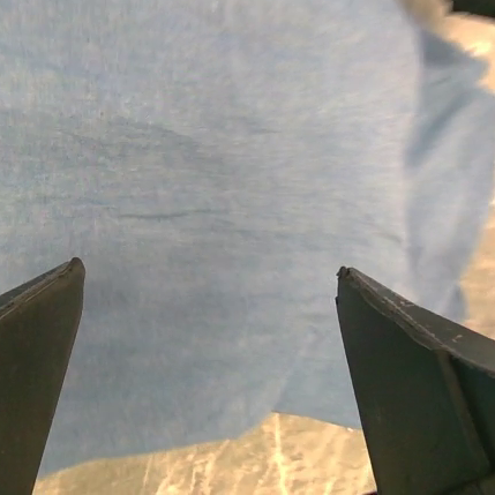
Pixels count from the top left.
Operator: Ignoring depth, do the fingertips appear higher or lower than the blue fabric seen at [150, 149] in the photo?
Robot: lower
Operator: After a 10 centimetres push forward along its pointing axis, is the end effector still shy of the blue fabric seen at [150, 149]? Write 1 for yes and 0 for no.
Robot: 1
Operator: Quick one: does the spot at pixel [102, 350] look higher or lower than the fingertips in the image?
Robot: lower
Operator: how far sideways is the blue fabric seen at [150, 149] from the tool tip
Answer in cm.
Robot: 5.4 centimetres left
